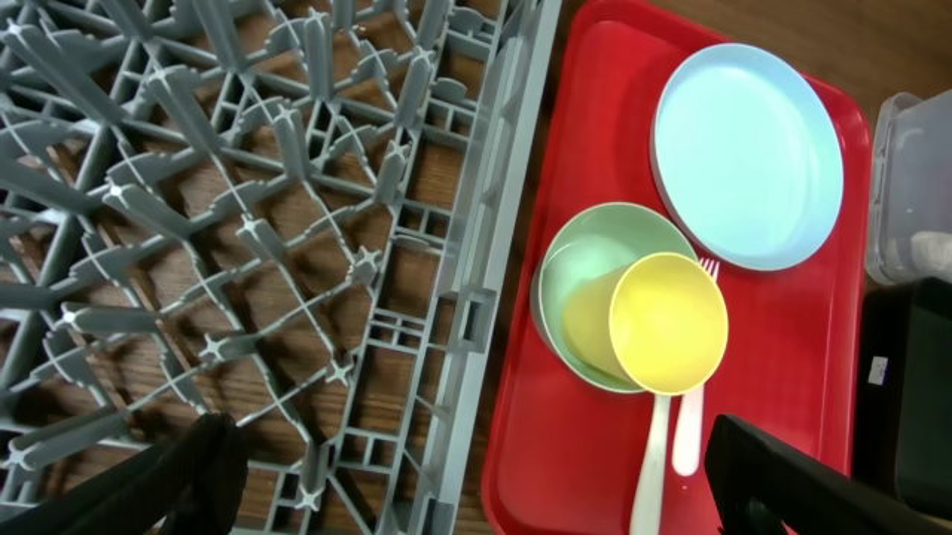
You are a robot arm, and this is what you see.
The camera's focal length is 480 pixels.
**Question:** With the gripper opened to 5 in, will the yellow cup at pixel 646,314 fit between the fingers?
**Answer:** yes

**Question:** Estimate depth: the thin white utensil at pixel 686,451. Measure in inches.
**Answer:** 13.6 in

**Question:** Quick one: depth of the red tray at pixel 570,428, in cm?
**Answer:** 33.2 cm

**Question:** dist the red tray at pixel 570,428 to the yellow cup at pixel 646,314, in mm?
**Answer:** 94 mm

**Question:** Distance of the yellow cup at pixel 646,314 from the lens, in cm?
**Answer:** 32.0 cm

